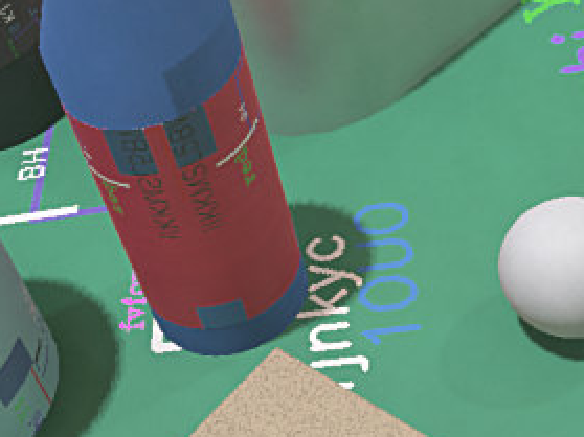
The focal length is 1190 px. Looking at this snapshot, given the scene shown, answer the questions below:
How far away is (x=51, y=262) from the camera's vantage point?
1.486 ft

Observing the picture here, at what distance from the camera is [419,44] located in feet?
1.552

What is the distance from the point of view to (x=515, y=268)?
14.40 inches

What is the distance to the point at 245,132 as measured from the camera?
353 mm

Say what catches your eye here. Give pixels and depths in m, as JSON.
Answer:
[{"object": "ball", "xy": [574, 266], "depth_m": 0.356}]

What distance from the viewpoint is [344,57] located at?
451 mm
